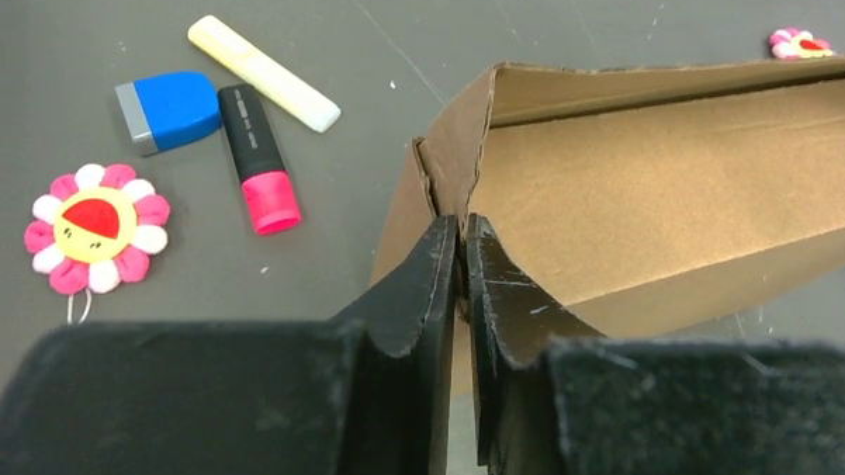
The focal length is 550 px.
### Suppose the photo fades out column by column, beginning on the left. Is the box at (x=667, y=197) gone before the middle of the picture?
no

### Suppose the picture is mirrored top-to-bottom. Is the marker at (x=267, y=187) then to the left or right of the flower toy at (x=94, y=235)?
right

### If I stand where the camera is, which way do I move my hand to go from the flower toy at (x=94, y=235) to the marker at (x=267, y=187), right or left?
right

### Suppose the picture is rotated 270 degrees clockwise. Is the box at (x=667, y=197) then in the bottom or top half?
top

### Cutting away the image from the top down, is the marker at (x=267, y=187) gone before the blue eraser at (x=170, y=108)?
no

